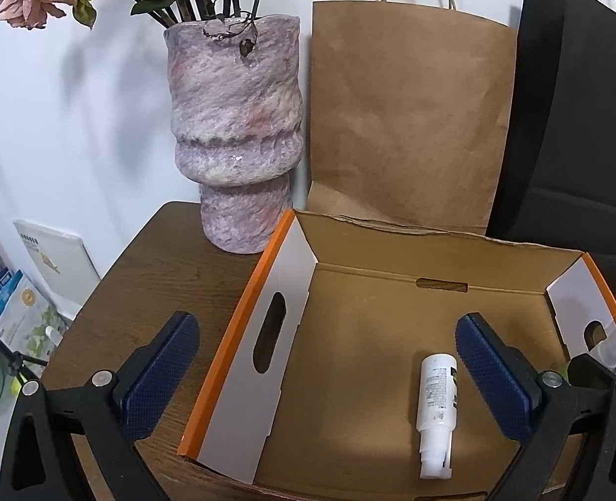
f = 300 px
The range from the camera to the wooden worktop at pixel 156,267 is 31.1 cm.
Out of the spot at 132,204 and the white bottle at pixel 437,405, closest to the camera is the white bottle at pixel 437,405.
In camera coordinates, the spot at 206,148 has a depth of 23.6 cm.
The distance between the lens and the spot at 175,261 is 31.9 cm.
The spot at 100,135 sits 38.4 cm from the camera.
